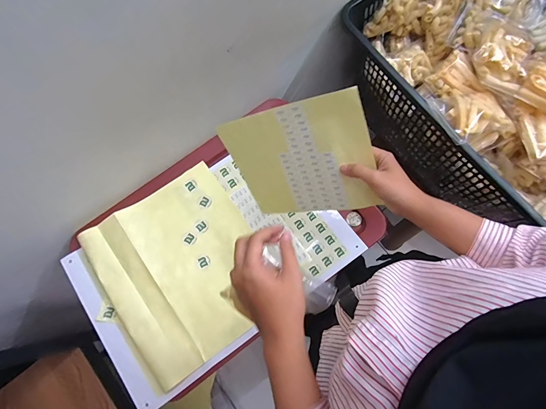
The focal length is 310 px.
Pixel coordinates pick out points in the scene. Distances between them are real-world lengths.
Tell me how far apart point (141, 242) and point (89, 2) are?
0.670 meters

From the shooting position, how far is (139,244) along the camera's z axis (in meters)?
0.616

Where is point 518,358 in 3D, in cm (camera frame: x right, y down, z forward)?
(13.4, 8.4, 15.9)

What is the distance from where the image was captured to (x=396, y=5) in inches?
21.58

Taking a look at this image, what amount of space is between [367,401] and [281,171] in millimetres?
318

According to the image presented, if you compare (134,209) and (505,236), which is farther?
(134,209)

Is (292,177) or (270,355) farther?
(292,177)

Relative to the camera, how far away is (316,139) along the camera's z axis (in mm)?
411

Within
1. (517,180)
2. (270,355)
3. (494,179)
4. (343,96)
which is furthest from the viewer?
(517,180)

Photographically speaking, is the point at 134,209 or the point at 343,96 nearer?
the point at 343,96

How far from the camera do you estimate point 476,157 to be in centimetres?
46.8

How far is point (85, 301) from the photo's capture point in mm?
610

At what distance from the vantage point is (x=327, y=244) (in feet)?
1.976

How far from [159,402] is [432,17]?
2.820 feet

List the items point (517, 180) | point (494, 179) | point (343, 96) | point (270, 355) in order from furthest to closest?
point (517, 180) > point (494, 179) > point (343, 96) > point (270, 355)

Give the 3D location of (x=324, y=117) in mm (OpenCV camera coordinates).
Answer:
(66, -110, 388)

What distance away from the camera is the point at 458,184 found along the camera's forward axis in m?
0.581

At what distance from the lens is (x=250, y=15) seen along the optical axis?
92.8 cm

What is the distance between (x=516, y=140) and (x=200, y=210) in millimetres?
600

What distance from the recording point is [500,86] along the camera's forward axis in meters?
0.501

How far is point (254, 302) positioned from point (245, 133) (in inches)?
9.47

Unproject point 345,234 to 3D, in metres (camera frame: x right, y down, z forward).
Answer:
(0.143, 0.059, 0.598)

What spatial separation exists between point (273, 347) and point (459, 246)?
245 millimetres
